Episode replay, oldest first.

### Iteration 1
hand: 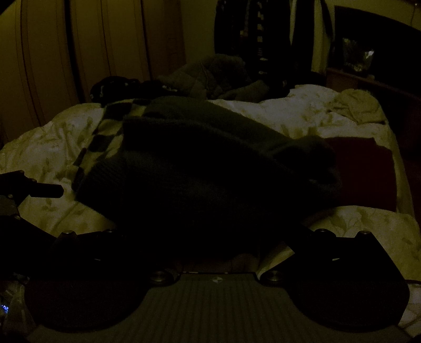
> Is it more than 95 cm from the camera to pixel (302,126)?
No.
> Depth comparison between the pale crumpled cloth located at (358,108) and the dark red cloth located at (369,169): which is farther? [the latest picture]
pale crumpled cloth
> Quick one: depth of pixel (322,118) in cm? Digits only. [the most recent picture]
60.5

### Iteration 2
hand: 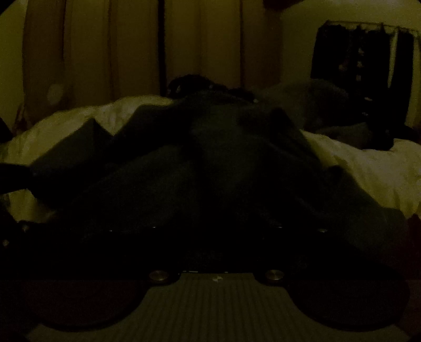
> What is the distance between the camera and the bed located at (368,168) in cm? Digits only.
29.3
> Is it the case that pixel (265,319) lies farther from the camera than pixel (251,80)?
No.
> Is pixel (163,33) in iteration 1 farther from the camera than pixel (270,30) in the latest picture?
No.
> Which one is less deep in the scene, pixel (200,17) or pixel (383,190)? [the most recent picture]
pixel (383,190)
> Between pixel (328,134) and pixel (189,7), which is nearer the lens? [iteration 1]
pixel (328,134)
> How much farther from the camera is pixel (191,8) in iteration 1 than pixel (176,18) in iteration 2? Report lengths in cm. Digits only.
92.9
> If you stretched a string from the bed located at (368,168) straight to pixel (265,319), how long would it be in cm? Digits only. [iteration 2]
37.2
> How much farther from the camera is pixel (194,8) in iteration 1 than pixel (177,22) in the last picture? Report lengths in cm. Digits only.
89.2
